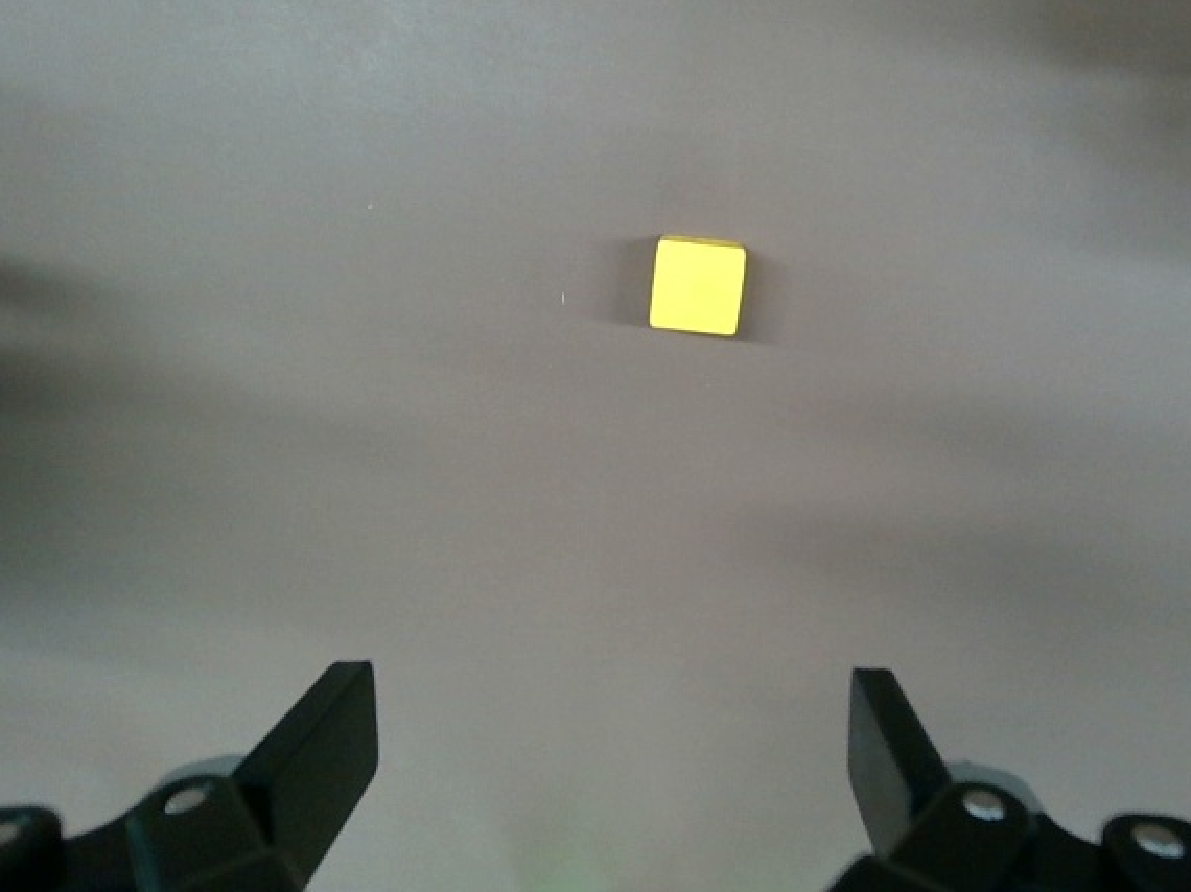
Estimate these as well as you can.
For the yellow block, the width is 49 mm.
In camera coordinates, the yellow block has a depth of 455 mm.
